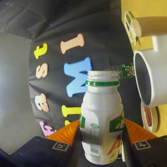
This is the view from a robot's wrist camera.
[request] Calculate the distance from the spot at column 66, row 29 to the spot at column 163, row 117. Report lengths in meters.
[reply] About 1.148 meters.
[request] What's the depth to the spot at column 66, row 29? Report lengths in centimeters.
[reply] About 90.7 centimeters.
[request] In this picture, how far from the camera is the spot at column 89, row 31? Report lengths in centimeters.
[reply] The spot at column 89, row 31 sits about 82.5 centimeters away.
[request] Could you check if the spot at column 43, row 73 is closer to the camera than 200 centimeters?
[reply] Yes.
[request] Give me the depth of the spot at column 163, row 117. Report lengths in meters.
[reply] The depth is 0.161 meters.
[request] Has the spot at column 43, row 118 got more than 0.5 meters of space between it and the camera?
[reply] Yes.
